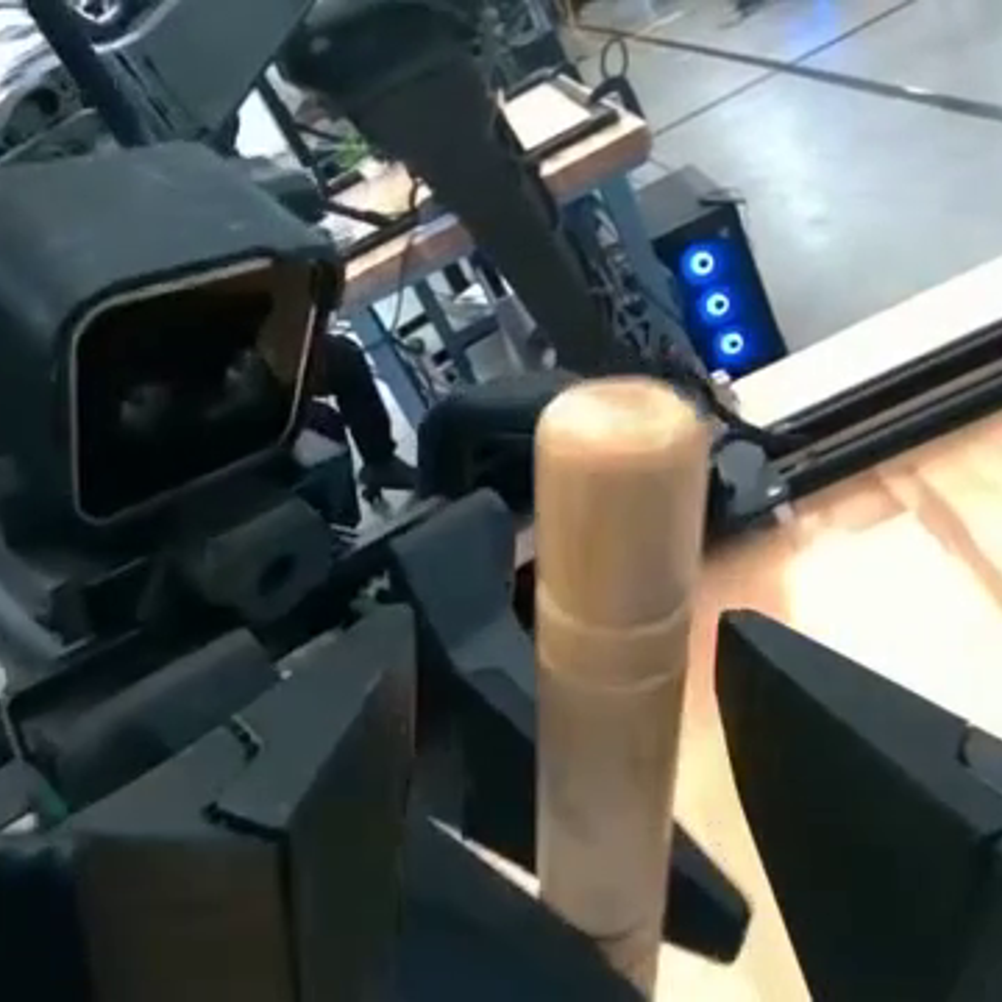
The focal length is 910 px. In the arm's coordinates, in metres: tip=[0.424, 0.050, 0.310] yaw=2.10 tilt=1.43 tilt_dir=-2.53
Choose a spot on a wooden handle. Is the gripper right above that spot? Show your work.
Wooden handle: at (622, 432)
Spot straight below the gripper: (693, 839)
Offset right in the image ≈ 0.017 m (as if seen from straight overhead; perspective puts the point's pixel left of the landing spot)
Offset up in the image ≈ -0.010 m (as if seen from straight overhead; perspective puts the point's pixel above the landing spot)
Image right, in the arm's axes = (cos(yaw), sin(yaw)) = (cos(2.10), sin(2.10)) = (-0.505, 0.863)
Image up, in the arm's axes = (-sin(yaw), cos(yaw)) = (-0.863, -0.505)
Move = offset right × image right + offset up × image up = 0.017 × (-0.505, 0.863) + (-0.010) × (-0.863, -0.505) = (0.000, 0.020) m
New position = tip + move = (0.424, 0.050) + (0.000, 0.020) = (0.424, 0.070) m
Distance to move = √(0.000² + 0.020²) = 0.02000 m
Lined up (within 0.02 m)? 0.02000 ≥ 0.02, so no
